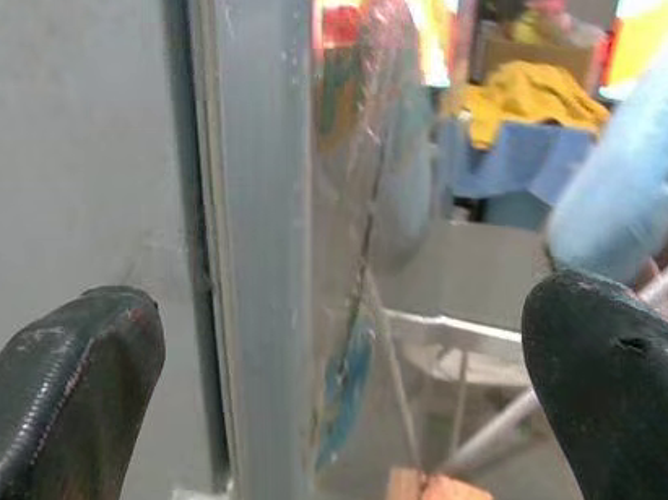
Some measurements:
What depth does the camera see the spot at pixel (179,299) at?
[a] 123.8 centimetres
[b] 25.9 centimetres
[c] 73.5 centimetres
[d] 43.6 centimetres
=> b
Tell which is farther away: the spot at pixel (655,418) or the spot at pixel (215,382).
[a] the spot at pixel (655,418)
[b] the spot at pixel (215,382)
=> b
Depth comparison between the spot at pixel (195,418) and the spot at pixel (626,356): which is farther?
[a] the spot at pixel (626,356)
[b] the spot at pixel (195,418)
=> b
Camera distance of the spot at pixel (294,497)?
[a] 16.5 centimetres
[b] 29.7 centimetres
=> b
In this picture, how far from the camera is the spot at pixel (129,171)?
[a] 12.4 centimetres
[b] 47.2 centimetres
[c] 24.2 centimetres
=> c
